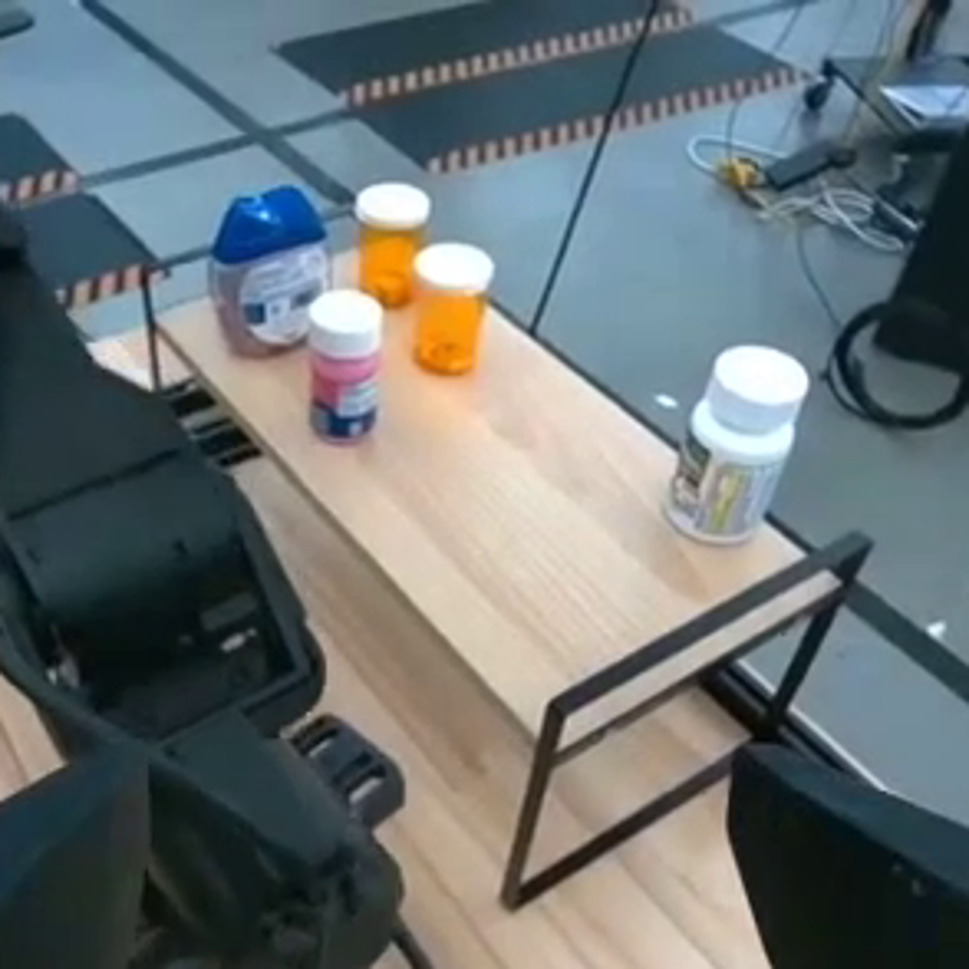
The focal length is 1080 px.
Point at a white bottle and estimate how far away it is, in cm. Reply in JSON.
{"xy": [736, 446], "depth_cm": 52.0}
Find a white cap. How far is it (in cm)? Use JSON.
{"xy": [449, 262], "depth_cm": 65.8}
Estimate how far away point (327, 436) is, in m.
0.618
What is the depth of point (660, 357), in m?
2.357
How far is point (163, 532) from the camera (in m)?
0.294
